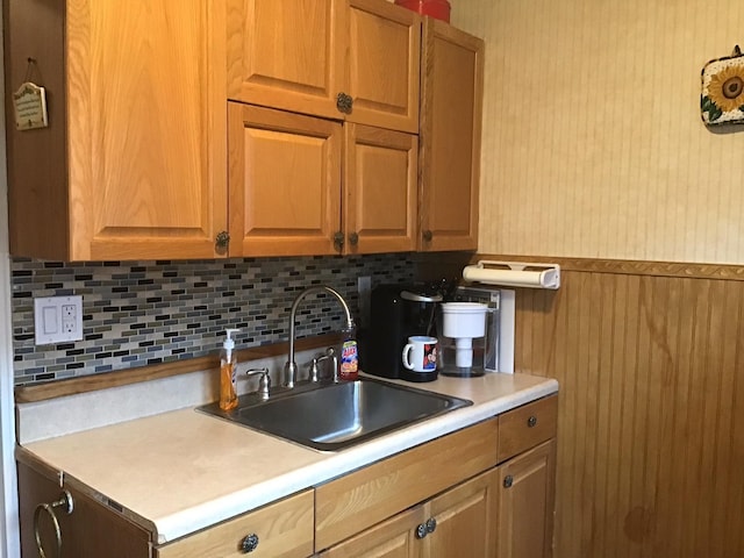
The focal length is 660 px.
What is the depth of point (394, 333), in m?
2.205
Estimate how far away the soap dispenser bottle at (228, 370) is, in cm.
181.2
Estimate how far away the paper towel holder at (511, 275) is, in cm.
222.1
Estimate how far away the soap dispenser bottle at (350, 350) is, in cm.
214.1
